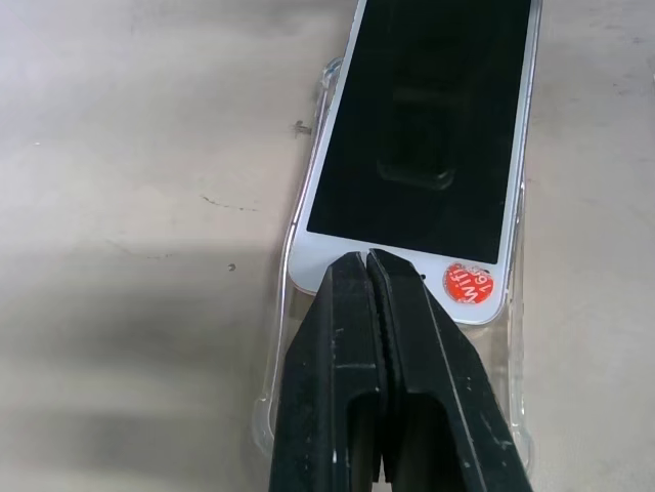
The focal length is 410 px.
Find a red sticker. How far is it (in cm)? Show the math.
Location: (469, 282)
Opposite edges: (444, 279), (491, 291)
Size in the image = √((491 − 444)² + (291 − 279)²) = 49 px
True size ≈ 1.2 cm
Depth = focal length × true size / size in the image = 410 × 1.2 / 49 = 10.0 cm
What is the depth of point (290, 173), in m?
0.128
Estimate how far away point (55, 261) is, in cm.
13.1
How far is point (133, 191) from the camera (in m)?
0.136
